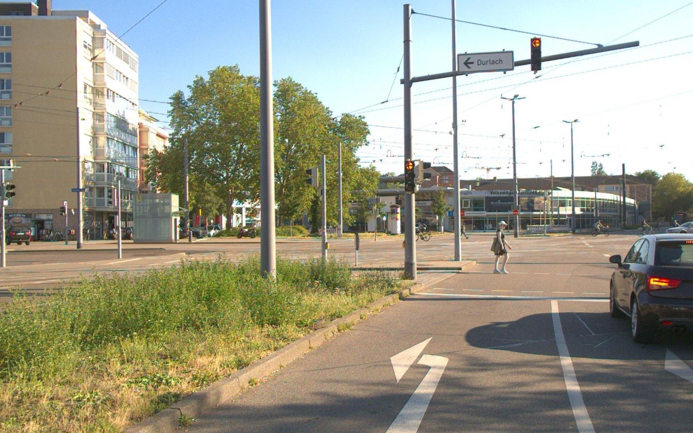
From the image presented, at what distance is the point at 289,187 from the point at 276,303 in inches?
2396

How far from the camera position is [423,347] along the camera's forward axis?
770 centimetres

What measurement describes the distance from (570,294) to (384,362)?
8350 mm

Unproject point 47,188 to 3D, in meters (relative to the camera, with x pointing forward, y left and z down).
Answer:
(67.01, 31.88, -2.87)

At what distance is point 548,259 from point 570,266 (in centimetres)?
367

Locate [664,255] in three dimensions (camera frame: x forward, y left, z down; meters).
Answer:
(8.02, -4.13, 0.48)

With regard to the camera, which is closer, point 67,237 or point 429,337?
point 429,337

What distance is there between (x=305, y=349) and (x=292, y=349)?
0.29 m

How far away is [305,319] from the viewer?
9038 mm

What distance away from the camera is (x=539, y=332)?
8.71 m

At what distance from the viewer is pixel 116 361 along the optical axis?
577 centimetres

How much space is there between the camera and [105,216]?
7450 cm

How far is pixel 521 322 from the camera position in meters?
9.68

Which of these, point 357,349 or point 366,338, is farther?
point 366,338

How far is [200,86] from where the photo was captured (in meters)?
76.4

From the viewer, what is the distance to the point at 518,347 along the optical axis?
7676 mm

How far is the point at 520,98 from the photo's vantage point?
6364cm

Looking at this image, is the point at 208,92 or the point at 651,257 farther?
the point at 208,92

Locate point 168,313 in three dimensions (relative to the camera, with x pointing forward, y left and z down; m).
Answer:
(7.90, 2.24, 1.17)

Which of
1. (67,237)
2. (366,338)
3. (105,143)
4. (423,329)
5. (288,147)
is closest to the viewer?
(366,338)

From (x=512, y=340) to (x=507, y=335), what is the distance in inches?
12.1

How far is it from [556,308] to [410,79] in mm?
8103

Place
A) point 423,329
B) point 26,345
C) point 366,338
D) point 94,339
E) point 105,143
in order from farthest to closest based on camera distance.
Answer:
1. point 105,143
2. point 423,329
3. point 366,338
4. point 94,339
5. point 26,345
